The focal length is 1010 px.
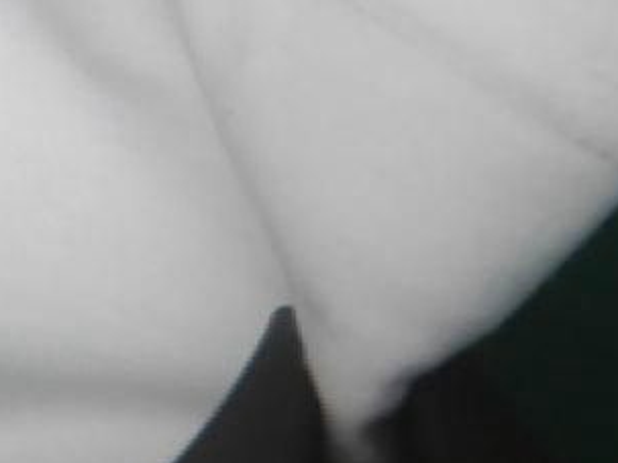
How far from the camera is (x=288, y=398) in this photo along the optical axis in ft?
0.318

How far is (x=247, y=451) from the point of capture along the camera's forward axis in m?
0.089

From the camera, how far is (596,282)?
144mm

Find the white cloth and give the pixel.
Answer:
[151,82]

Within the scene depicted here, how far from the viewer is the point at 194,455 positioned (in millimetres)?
88

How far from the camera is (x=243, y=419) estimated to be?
3.70 inches

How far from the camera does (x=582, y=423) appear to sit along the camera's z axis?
0.472 ft

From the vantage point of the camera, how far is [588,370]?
144mm
